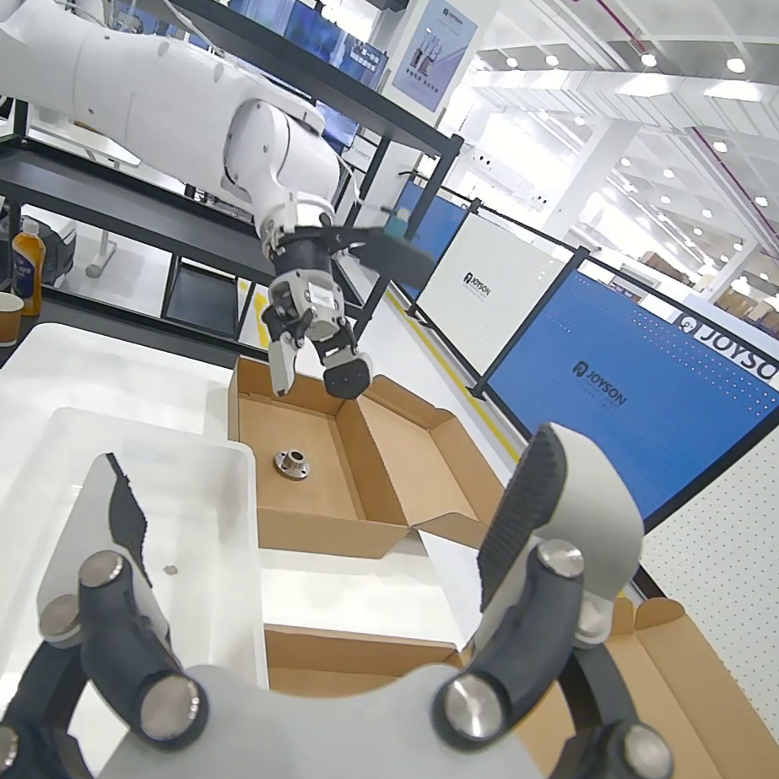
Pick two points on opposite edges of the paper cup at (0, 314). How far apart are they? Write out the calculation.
True size ~ 9.9 cm
Edges: (0, 292), (0, 346)
Size in pixels = 346 - 292 = 54 px
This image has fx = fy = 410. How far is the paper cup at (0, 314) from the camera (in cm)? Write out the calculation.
Depth = focal length * true size / size in pixels = 410 * 9.9 / 54 = 75.2 cm
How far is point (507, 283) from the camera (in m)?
2.398
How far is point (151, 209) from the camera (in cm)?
70.4
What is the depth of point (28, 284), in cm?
76.6
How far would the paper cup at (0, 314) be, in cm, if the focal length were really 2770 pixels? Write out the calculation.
Depth = focal length * true size / size in pixels = 2770 * 9.9 / 54 = 507.8 cm
